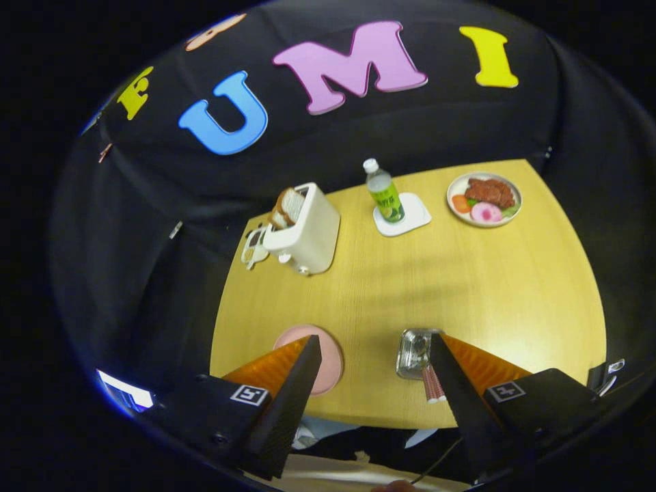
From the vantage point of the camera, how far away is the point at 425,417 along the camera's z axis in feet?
0.877

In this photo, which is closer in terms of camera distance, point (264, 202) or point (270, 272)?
point (270, 272)

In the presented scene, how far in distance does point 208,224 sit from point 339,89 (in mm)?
980

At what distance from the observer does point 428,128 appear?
0.558 meters

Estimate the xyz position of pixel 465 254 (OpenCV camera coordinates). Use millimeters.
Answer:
(306, 20, 434)

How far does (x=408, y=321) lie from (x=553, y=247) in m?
0.396

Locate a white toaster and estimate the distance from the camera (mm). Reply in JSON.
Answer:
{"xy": [306, 233], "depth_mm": 524}

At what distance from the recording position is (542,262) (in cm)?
31.4

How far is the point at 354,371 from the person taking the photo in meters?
0.403

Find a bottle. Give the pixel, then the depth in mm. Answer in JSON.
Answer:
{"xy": [383, 192], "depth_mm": 473}

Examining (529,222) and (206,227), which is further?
(206,227)

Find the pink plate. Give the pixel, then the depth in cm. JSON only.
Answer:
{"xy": [330, 356], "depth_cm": 44.8}

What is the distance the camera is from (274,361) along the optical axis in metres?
0.110

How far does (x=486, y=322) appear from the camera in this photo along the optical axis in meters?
0.322

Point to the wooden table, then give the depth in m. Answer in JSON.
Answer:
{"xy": [480, 286], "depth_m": 0.372}

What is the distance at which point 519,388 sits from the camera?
0.045 m

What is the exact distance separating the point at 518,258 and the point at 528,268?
1.37 inches

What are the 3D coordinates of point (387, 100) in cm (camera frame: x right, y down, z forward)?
(13.9, -48.6, 50.2)

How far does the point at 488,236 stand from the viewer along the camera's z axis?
42.8 centimetres

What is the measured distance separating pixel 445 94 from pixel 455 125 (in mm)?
129

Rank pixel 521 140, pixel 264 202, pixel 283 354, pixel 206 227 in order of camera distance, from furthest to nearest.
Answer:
pixel 206 227 > pixel 264 202 > pixel 521 140 > pixel 283 354

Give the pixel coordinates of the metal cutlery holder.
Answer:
(415, 352)
